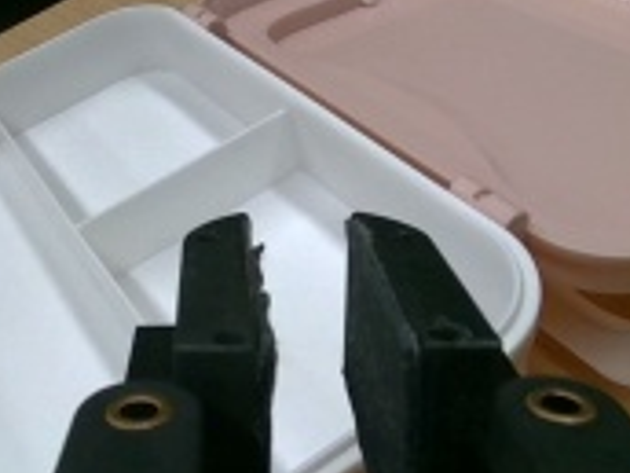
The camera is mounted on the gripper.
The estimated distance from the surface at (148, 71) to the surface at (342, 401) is 17.6 cm.
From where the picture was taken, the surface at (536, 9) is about 32.8 cm away.
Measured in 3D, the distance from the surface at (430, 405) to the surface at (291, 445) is 11.8 cm.
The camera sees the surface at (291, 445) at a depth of 18.7 cm.
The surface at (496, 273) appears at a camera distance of 18.7 cm.
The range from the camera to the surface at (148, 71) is 31.4 cm.
